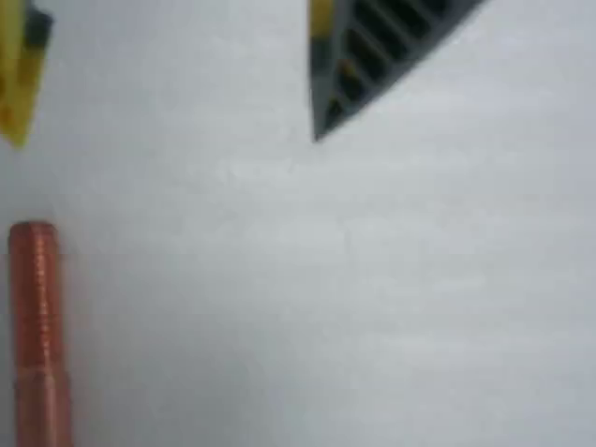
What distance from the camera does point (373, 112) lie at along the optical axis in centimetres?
18.4

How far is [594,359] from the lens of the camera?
0.555 ft

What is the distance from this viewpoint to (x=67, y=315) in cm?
21.0

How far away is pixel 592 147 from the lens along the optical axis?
0.554ft

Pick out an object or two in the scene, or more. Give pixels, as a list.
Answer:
- bolt [37, 326]
